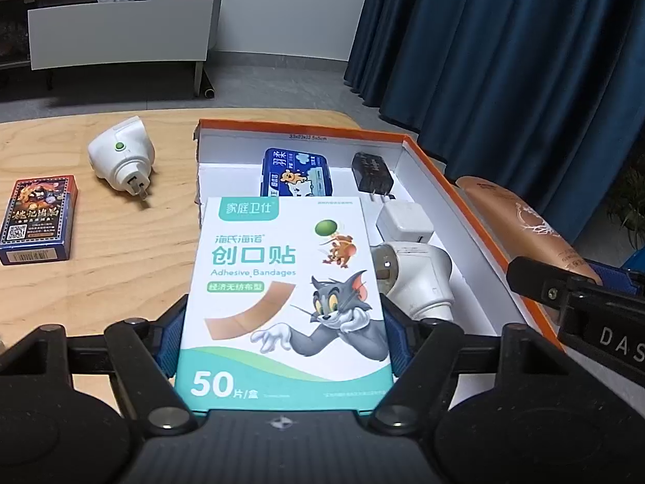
> Nudge the dark card pack a little leftward in the picture: are the black charger at (371, 171) and the dark card pack then closer together or further apart?
further apart
> If a torch held at the camera lights two identical objects, which ends up lit more strongly, the dark card pack or the black charger at (371, 171)?
the dark card pack
> If the dark card pack were moved halfway toward the white charger at (404, 220), would it then be left of the white charger at (404, 220) in the camera's view?
yes
